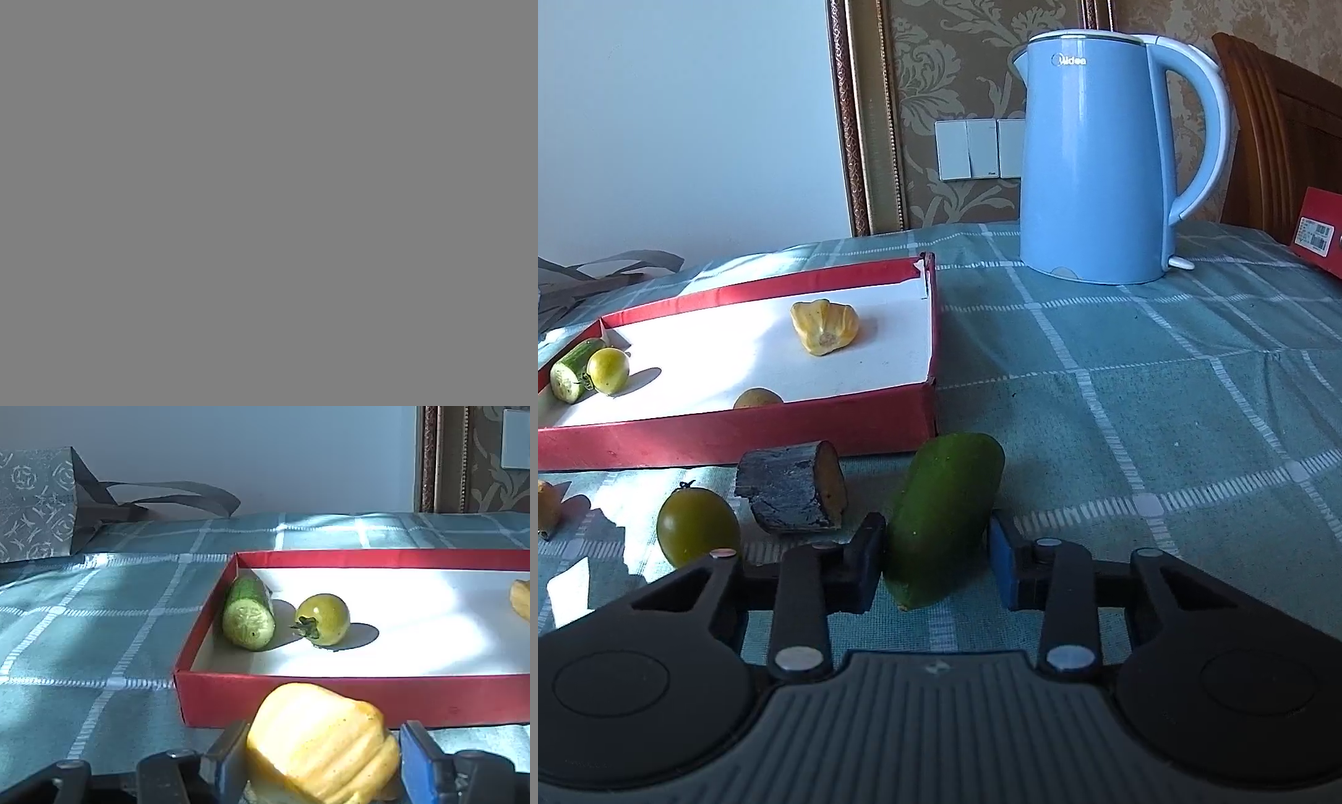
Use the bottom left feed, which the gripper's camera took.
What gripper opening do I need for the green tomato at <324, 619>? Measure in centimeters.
3 cm

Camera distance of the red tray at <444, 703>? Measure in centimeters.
24 cm

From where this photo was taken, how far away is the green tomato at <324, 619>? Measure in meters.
0.31 m

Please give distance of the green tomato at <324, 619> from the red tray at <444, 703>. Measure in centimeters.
10 cm

